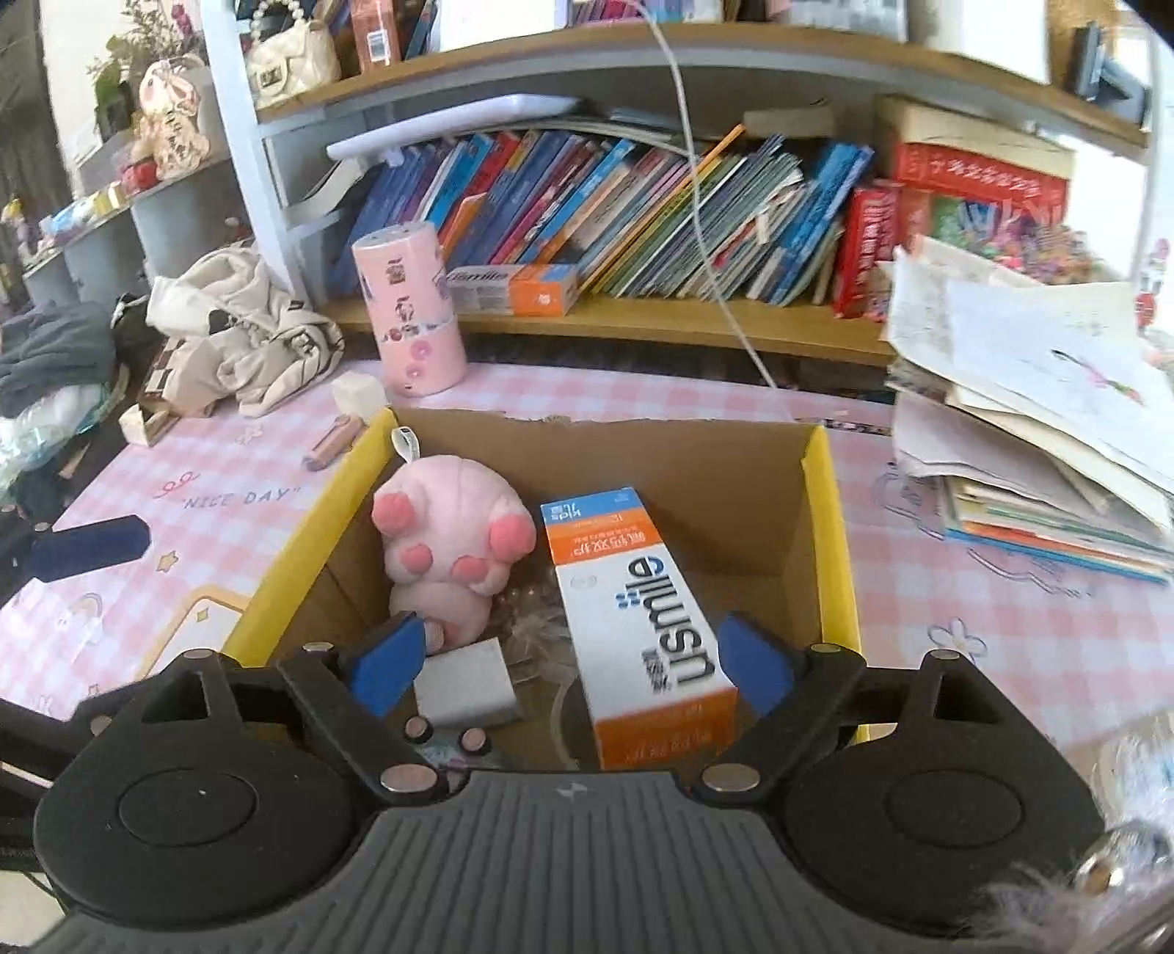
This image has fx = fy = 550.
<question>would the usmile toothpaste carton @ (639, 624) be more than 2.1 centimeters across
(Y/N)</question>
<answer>Y</answer>
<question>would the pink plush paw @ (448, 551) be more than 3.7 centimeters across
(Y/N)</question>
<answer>Y</answer>
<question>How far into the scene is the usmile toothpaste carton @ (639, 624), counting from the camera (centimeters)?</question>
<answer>21</answer>
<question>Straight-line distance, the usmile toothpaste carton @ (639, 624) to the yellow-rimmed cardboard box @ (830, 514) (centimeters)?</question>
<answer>9</answer>
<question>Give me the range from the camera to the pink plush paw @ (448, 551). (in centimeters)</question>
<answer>27</answer>
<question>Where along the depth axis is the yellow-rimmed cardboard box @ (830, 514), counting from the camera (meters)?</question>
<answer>0.22</answer>
